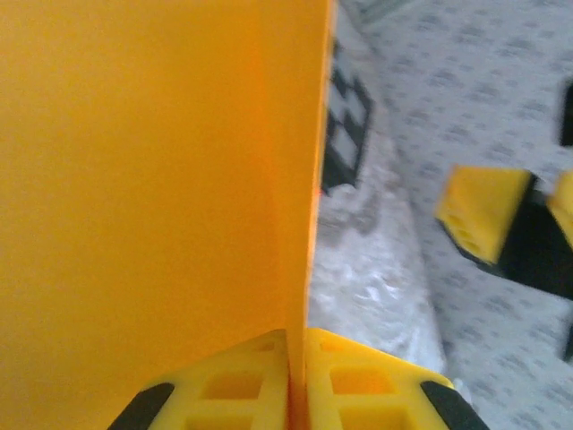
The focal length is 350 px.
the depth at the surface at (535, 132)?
The depth is 609 mm.
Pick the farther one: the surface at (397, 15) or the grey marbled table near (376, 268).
Farther: the surface at (397, 15)
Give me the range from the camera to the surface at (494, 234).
Roughly 201 mm from the viewpoint.
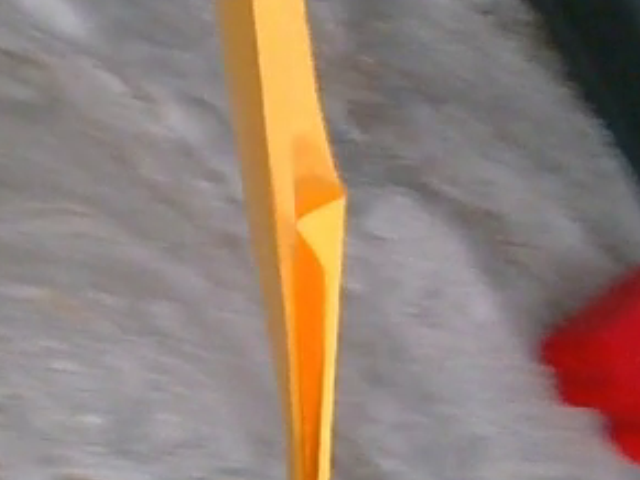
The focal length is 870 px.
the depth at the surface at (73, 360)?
The depth is 250 mm.
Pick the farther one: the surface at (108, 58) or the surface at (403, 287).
Farther: the surface at (403, 287)
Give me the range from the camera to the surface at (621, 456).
Roughly 380 mm from the viewpoint.
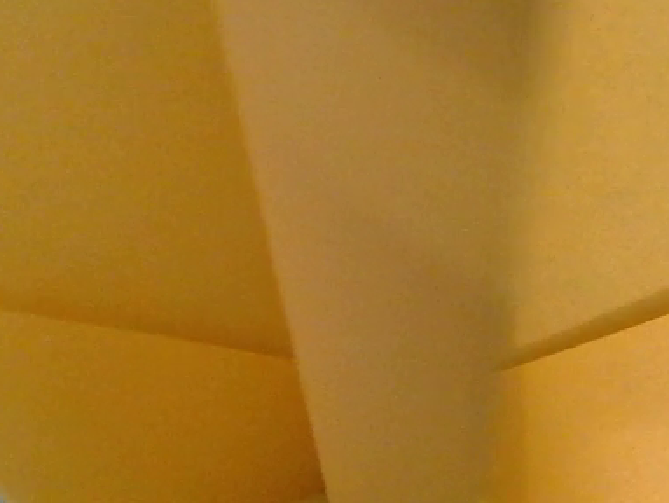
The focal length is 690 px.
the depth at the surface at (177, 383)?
The depth is 80 mm.
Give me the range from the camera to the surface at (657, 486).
Roughly 85 mm from the viewpoint.
